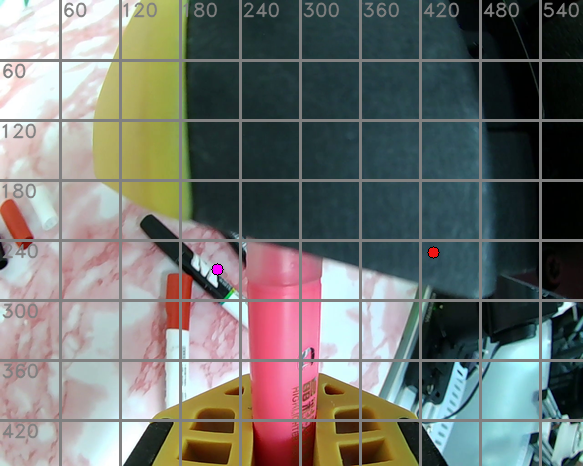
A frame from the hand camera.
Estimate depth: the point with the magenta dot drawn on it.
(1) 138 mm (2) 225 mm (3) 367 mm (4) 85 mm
2

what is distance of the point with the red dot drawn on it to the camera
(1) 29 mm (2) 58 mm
1

